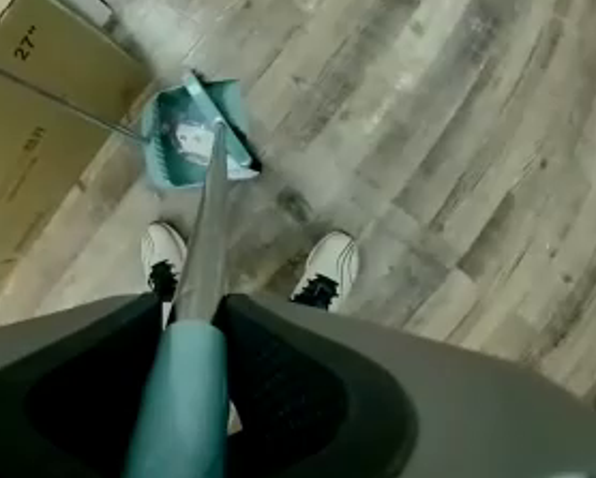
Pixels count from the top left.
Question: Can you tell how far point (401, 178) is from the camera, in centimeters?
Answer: Along the camera's viewing axis, point (401, 178) is 70 centimeters out.

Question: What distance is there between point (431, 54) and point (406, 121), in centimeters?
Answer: Point (431, 54) and point (406, 121) are 17 centimeters apart.

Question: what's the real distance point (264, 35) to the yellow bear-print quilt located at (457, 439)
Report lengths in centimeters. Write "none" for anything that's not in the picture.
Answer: none

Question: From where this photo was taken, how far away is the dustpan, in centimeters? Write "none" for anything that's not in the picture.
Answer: From the viewpoint of this photo, the dustpan is 69 centimeters away.

